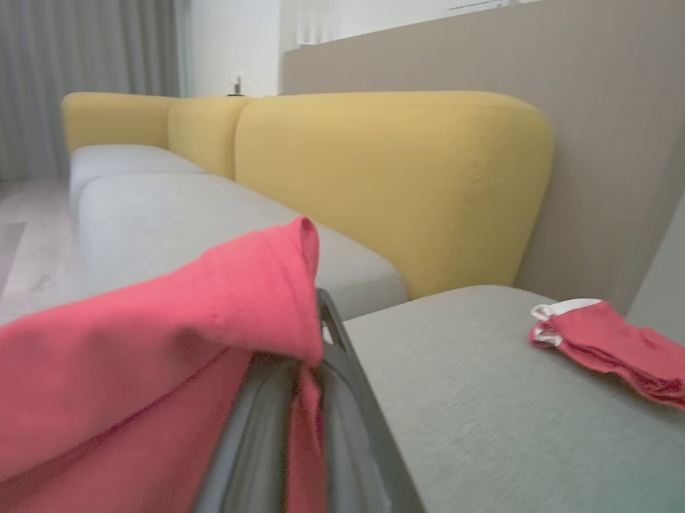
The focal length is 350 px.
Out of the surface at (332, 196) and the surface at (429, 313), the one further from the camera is the surface at (332, 196).
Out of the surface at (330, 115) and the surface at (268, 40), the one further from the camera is the surface at (268, 40).
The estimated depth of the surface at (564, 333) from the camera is 0.391m.
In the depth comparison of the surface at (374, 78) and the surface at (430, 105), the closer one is the surface at (430, 105).
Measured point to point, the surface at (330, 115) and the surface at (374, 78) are 0.375m apart.
